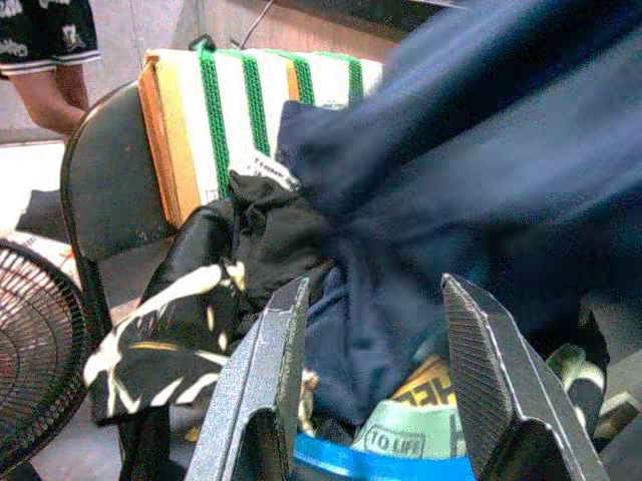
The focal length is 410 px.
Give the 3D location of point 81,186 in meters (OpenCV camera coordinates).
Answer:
(-0.249, -0.053, 0.413)

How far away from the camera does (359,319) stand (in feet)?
0.810

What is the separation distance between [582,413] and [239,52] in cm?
39.2

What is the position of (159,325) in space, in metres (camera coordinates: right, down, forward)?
(-0.085, 0.044, 0.207)

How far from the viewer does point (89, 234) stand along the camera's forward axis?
16.62 inches

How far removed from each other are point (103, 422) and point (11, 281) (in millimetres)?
423

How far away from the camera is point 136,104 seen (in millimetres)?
427

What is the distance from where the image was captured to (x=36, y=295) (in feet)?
1.650

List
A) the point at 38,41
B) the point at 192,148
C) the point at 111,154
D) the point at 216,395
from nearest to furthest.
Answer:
1. the point at 216,395
2. the point at 192,148
3. the point at 111,154
4. the point at 38,41

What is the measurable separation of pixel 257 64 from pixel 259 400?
1.195 feet

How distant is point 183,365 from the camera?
18.2 centimetres

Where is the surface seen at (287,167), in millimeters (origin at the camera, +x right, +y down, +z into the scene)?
(-34, -63, 364)

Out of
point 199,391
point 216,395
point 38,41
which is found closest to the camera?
point 216,395

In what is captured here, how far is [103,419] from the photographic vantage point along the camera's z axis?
0.164 meters

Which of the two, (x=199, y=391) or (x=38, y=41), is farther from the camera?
(x=38, y=41)

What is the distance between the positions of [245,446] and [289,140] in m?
0.328

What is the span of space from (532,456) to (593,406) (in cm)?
21.4

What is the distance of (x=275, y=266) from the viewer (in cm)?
30.0

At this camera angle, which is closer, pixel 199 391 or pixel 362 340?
pixel 199 391

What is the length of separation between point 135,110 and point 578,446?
46.8 cm

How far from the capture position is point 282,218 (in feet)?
1.022

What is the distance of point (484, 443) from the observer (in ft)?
0.248

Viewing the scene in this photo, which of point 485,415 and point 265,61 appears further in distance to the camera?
point 265,61
